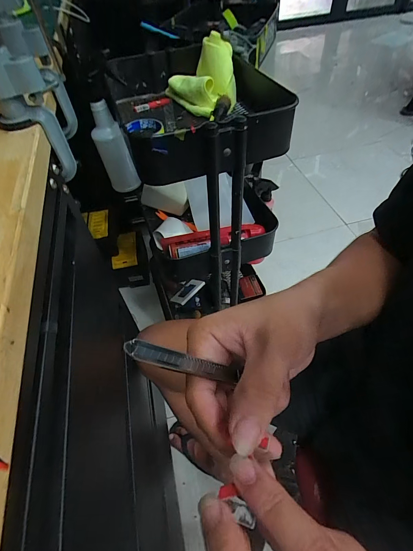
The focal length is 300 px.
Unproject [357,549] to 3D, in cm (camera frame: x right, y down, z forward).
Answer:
(7.7, 13.9, 15.2)

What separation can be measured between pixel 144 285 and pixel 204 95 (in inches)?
30.14

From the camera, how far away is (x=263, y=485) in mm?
141

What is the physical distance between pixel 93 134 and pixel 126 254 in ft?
1.662

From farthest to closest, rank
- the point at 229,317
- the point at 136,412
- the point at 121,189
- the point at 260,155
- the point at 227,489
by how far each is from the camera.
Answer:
the point at 121,189 → the point at 136,412 → the point at 260,155 → the point at 229,317 → the point at 227,489

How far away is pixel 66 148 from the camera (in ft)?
1.257

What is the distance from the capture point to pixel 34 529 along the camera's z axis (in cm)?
19.6

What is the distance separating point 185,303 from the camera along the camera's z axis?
1.022 m

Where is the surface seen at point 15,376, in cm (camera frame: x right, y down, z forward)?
(-11.8, 6.3, 18.4)

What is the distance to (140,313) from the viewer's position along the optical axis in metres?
1.176

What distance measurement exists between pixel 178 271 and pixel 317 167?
1081 millimetres

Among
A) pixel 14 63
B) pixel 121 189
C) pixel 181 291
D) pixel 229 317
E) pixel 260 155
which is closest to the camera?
pixel 229 317

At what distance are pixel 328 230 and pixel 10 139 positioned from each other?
1.301 meters

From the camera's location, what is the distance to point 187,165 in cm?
49.5

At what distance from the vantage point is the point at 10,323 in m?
0.191

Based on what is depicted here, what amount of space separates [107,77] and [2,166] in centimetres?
50.5

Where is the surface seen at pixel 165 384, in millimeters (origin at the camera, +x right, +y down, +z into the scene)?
(-81, 214, 586)

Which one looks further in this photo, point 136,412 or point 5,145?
point 136,412

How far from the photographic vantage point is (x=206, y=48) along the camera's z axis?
65.1 cm

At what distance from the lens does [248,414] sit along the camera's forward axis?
6.23 inches

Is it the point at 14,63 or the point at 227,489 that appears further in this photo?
the point at 14,63

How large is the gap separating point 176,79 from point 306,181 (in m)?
1.053

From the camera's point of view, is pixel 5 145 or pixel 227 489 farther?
pixel 5 145
